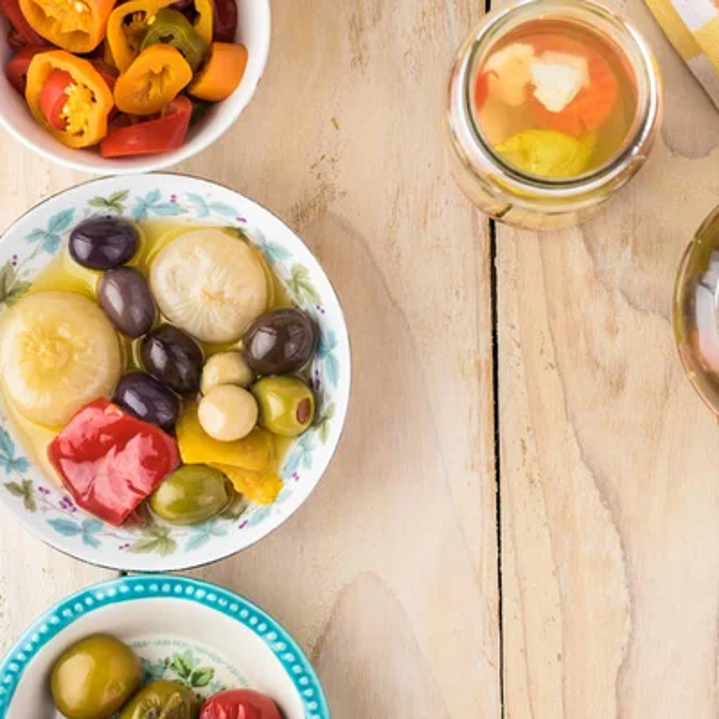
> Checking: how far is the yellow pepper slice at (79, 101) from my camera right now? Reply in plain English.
Roughly 72.7 centimeters from the viewpoint.
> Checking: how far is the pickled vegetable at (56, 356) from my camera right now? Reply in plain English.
Roughly 73.9 centimeters from the viewpoint.
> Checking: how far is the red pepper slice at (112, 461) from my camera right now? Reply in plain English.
Roughly 74.2 centimeters from the viewpoint.
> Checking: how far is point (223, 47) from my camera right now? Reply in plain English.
Roughly 74.0 centimeters from the viewpoint.
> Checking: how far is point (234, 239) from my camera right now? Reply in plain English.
Roughly 75.2 centimeters from the viewpoint.
